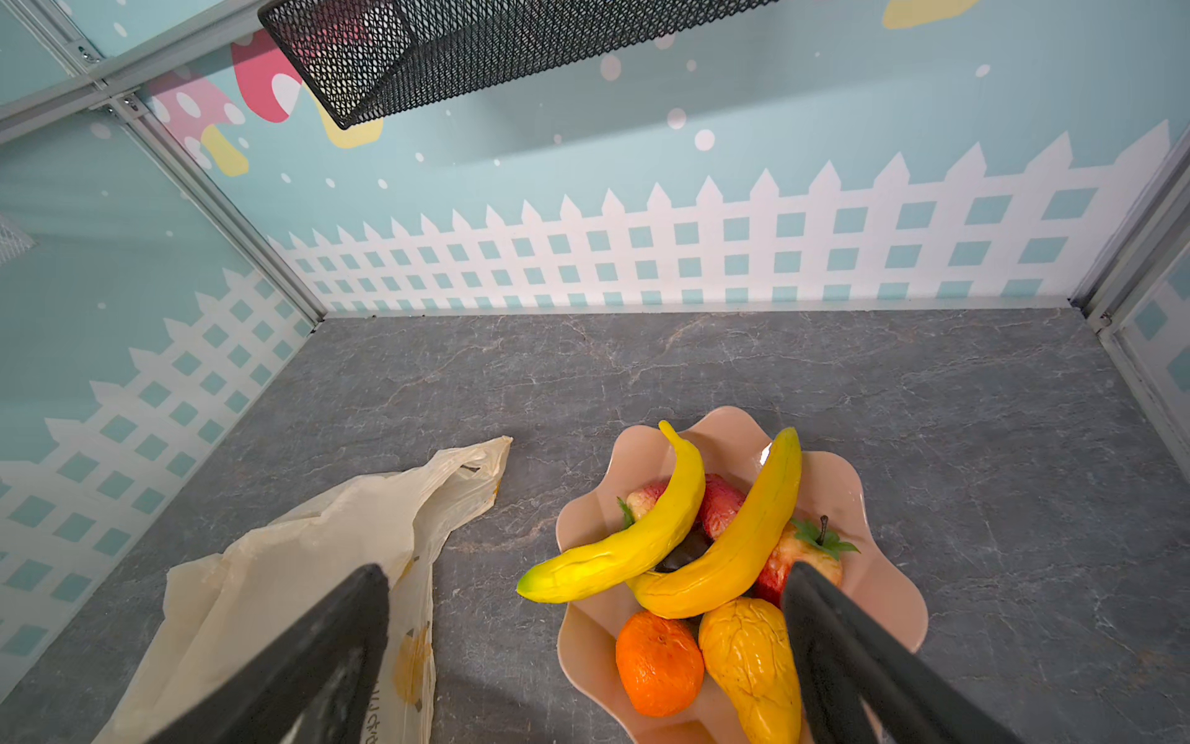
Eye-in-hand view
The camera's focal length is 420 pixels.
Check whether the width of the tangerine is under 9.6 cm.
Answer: yep
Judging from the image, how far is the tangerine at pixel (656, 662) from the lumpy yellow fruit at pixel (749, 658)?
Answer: ~6.0 cm
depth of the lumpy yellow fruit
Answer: ~26.5 cm
